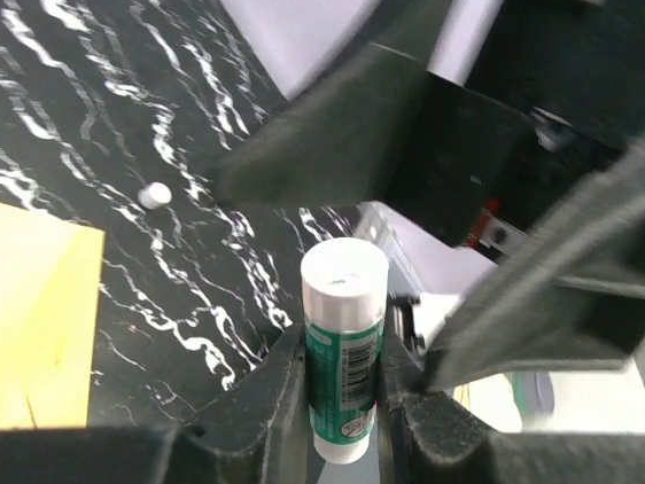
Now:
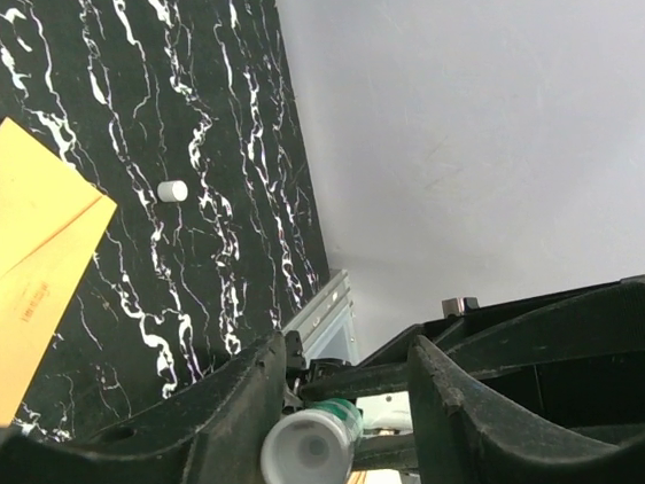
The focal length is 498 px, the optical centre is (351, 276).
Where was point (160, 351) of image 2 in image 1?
[205, 351]
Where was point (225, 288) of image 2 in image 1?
[250, 267]
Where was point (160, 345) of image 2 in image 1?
[203, 345]
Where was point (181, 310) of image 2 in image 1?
[212, 304]
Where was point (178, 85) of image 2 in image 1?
[119, 88]
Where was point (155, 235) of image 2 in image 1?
[156, 244]
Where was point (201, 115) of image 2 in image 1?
[156, 108]
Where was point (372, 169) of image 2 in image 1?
hidden
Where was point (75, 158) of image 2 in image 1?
[42, 203]
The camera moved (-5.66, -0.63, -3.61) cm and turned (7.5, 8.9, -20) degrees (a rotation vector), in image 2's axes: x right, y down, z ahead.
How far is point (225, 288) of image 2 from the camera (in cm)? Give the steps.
Same point in image 1: (250, 267)
Lens distortion: small
With the camera's turn undone = (250, 267) rotated by (-7.5, -8.9, 20) degrees = (166, 283)
Shift in x = 166 - 225 = -59 px
Pixels from centre = 166 - 351 = -185 px
Depth = (focal length * move right - pixels from centre * move ahead) / shift = (498 * (-5.66) - (-185) * (-3.61)) / (-59) = (-2818.68 - 667.85) / (-59) = -3486.53 / (-59) = 59.1 cm
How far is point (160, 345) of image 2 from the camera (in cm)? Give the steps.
Same point in image 1: (203, 345)
Lens distortion: small
With the camera's turn undone = (203, 345) rotated by (-7.5, -8.9, 20) degrees = (83, 344)
Shift in x = 83 - 160 = -77 px
Pixels from centre = 83 - 351 = -268 px
Depth = (focal length * move right - pixels from centre * move ahead) / shift = (498 * (-5.66) - (-268) * (-3.61)) / (-77) = (-2818.68 - 967.48) / (-77) = -3786.16 / (-77) = 49.2 cm
